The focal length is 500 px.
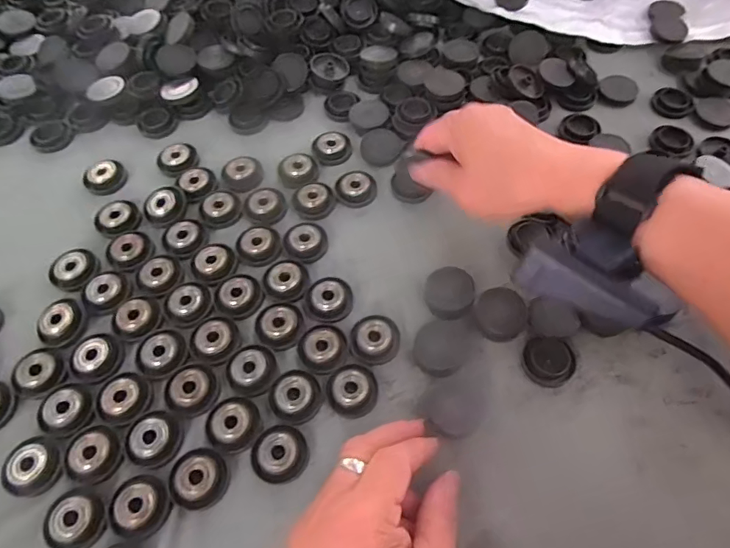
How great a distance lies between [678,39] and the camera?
448 mm

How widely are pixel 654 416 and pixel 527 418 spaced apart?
7.7cm

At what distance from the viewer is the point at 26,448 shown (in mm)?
303

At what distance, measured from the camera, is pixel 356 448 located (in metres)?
0.262

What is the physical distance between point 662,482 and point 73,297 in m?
0.386

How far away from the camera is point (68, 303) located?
35.0 cm

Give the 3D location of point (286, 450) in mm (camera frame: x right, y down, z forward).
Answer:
(-45, 101, 292)

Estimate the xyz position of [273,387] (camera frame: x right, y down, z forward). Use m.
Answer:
(-0.055, 0.069, 0.310)

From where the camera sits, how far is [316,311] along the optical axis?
1.120ft

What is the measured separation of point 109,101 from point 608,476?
48.2 cm

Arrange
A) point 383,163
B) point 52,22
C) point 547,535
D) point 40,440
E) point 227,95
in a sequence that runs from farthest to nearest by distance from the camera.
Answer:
point 52,22 > point 227,95 > point 383,163 > point 40,440 > point 547,535

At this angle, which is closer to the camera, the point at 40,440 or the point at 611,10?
the point at 40,440

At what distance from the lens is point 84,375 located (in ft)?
1.068

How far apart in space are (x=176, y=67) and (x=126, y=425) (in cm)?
31.1

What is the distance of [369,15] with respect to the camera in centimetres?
47.5

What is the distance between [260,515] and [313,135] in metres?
0.284

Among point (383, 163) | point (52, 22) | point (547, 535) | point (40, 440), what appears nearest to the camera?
point (547, 535)

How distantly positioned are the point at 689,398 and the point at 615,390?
42 mm

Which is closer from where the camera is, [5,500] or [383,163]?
[5,500]

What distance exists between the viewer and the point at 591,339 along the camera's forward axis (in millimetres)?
320

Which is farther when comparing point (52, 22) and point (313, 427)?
point (52, 22)

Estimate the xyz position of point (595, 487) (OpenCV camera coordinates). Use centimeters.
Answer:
(13.0, 12.0, 27.7)

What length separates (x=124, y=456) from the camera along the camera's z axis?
0.985 feet
